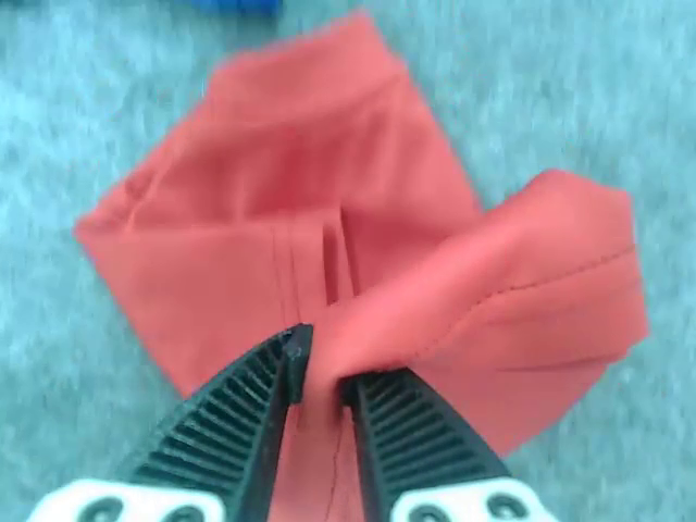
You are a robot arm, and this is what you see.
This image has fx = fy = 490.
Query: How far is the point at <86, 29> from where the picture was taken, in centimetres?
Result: 17.9 centimetres
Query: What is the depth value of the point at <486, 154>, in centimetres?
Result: 19.5 centimetres
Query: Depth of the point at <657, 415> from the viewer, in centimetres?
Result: 21.7 centimetres
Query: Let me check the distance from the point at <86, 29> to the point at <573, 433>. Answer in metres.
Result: 0.254 metres
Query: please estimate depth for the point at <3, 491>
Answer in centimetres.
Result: 20.3 centimetres
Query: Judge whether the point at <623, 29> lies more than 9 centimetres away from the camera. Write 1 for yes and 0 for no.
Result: 1
